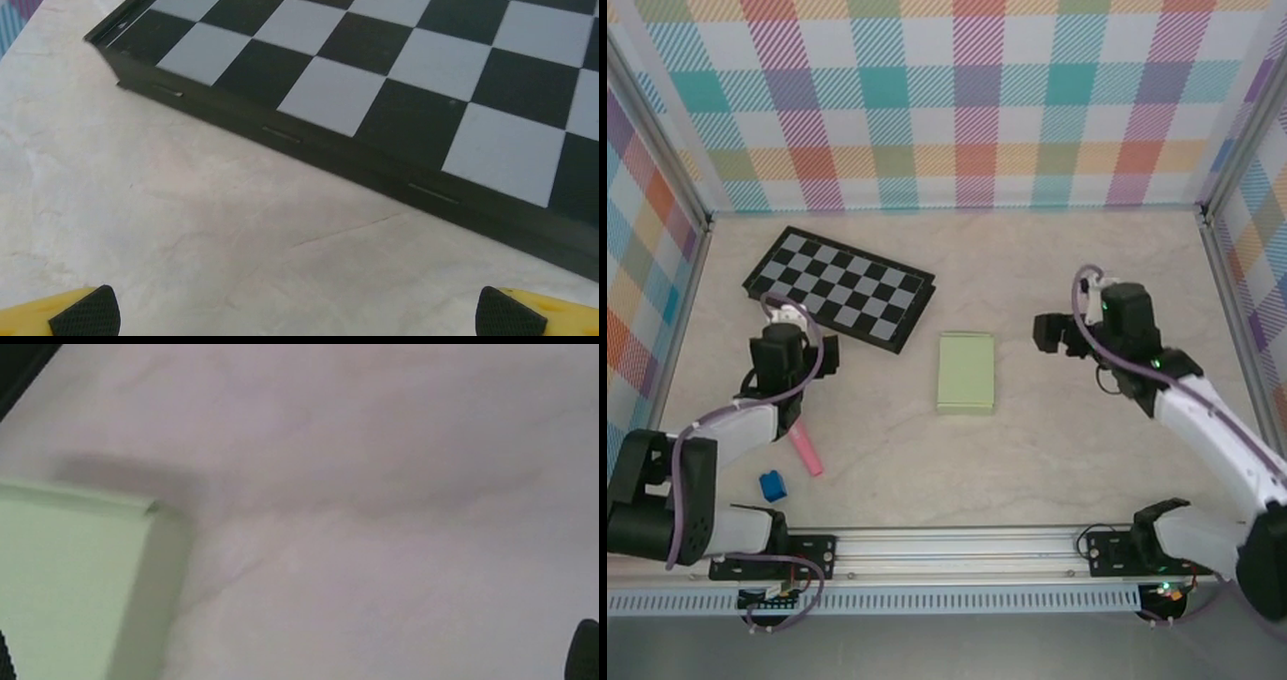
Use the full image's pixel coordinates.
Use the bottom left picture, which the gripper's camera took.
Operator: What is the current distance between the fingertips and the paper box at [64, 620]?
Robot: 192 millimetres.
